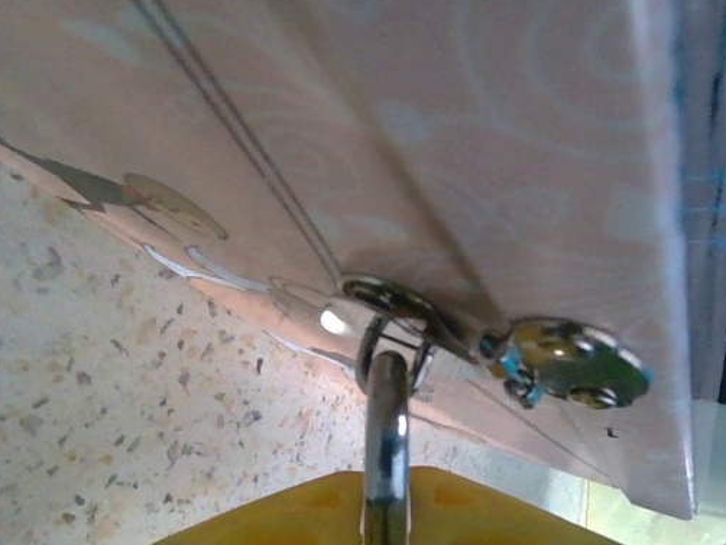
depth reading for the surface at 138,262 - 9.9cm.
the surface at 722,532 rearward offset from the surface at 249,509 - 32.0cm.
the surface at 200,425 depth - 11.5cm.
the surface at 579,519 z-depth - 44.3cm.
